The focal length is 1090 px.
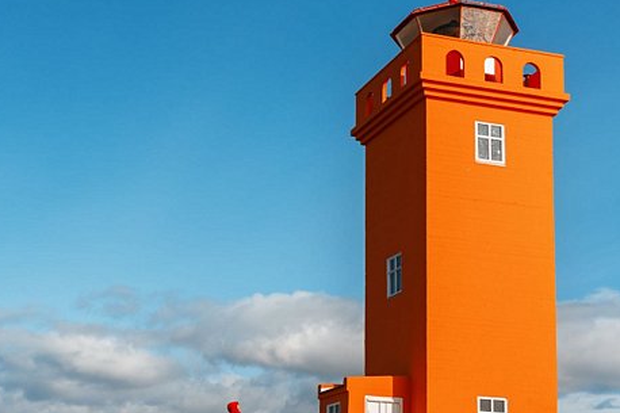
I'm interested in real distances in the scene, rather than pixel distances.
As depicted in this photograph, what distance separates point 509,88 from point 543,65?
66.8 inches

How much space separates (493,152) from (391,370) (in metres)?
7.11

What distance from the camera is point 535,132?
108 feet

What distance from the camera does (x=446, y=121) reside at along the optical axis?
3184 cm

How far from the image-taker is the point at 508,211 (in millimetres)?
32122

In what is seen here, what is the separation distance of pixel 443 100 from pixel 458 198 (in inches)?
114

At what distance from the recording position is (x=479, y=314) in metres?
31.0

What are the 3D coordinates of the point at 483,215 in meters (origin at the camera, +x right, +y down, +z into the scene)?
(5.05, 0.28, 31.72)

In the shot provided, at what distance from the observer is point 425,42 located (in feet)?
105

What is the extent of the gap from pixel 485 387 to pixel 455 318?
6.92ft

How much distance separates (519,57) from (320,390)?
11744 mm

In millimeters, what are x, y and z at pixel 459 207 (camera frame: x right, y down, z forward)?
(4310, 45, 31484)

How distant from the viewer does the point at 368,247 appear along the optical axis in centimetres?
3474

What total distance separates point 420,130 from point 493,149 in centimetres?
234

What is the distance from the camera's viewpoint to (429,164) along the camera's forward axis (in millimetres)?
31387

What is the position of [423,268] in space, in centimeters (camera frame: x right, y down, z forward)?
(320, 177, 3081)

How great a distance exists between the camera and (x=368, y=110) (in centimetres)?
3570

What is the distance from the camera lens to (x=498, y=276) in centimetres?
3148
